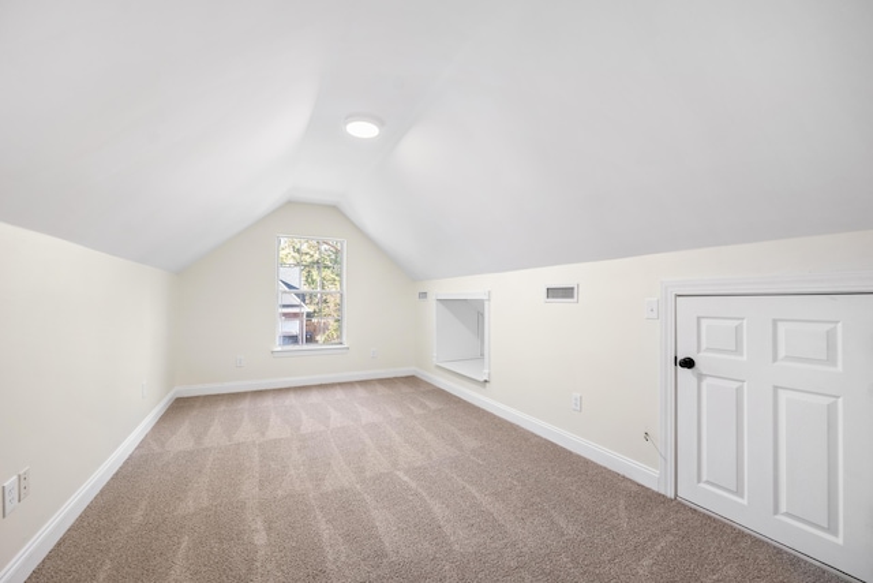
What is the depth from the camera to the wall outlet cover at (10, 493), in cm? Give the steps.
Edge pixels: (15, 475), (4, 518)
True size across the view ≈ 17.1 cm
Size in the image = √((15 − 4)² + (518 − 475)²) = 44 px
Focal length ≈ 380 px
Distance from the camera = focal length × true size ÷ size in the image = 380 × 17.1 ÷ 44 = 147.7 cm
